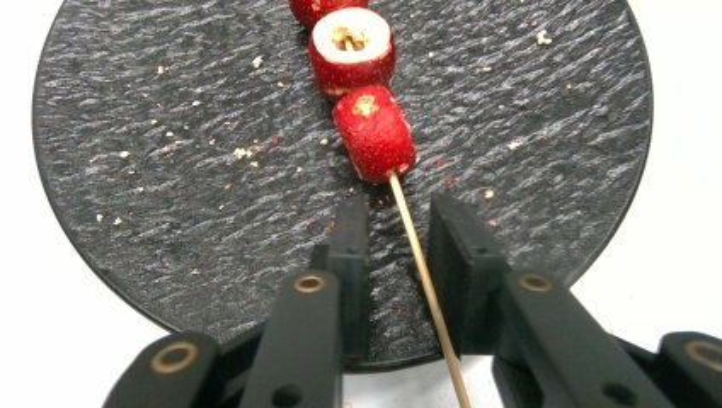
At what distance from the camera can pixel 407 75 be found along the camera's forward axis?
0.140 meters

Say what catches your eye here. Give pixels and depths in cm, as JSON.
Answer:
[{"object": "plate", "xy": [172, 153], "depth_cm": 12.5}]

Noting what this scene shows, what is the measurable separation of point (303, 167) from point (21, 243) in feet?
0.341

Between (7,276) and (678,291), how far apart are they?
0.750 feet

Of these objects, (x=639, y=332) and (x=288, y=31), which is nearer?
(x=639, y=332)

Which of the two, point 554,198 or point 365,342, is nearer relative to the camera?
point 365,342

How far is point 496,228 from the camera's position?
115 millimetres

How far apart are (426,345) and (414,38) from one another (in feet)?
0.374

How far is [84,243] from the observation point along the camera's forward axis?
4.14 inches

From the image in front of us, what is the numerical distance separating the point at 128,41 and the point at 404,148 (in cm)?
11.4

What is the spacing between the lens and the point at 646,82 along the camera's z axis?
0.123 meters

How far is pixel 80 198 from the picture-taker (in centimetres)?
11.1

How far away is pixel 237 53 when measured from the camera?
5.55 inches

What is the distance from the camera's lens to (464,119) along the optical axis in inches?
5.25

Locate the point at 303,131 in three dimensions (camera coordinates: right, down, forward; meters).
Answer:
(-0.020, -0.026, 0.132)

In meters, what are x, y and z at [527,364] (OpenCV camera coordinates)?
(0.029, 0.028, 0.064)

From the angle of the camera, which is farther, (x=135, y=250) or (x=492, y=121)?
(x=492, y=121)

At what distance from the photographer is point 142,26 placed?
0.138m
